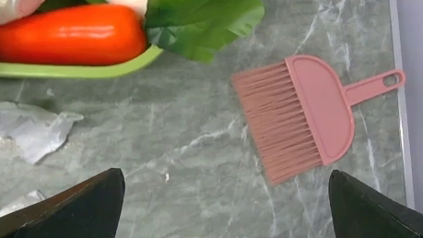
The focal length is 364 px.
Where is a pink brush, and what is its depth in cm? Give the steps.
Location: (300, 117)
Edges: (310, 56), (345, 152)
Apparent span = √((345 - 310)² + (152 - 56)²) = 102 px
Physical span ≈ 10.9 cm
Depth = focal length · physical span / apparent span = 364 · 10.9 / 102 = 38.9 cm
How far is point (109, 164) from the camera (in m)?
0.345
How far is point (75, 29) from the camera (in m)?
0.265
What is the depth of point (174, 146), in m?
0.359
